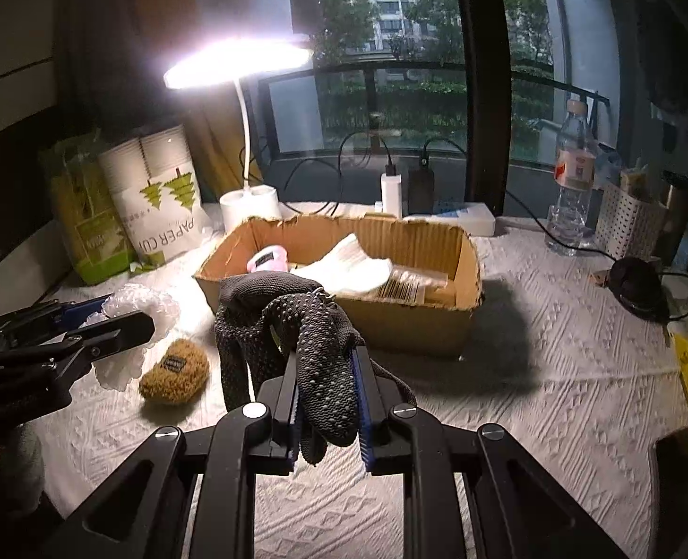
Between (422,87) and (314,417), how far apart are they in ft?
1.86

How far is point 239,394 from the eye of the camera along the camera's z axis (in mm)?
137

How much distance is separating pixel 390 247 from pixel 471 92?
350 millimetres

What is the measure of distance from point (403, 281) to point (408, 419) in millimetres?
202

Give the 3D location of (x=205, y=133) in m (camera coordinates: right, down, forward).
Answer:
(-0.253, -0.272, 0.448)

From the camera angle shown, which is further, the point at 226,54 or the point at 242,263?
the point at 242,263

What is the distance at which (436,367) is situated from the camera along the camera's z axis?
233 millimetres

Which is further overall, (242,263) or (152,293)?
(242,263)

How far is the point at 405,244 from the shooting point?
0.32 m

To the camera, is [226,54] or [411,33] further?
[411,33]

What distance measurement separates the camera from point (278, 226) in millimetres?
346

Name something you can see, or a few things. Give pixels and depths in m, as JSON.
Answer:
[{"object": "lit desk lamp", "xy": [236, 64], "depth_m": 0.220}, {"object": "brown pouch", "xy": [173, 371], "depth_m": 0.208}, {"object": "glove", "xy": [303, 342], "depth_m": 0.106}, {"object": "pink plush toy", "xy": [267, 259], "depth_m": 0.314}, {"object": "open cardboard box", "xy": [407, 324], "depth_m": 0.220}, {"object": "white cloth", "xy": [350, 269], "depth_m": 0.297}]

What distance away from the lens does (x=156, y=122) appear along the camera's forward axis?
0.32 m

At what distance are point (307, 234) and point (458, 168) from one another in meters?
0.37

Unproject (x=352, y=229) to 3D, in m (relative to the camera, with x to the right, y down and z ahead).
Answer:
(0.010, -0.056, 0.325)

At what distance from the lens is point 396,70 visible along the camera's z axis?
17.28 inches

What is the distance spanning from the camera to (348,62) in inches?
17.51

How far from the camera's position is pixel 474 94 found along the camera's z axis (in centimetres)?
39.1
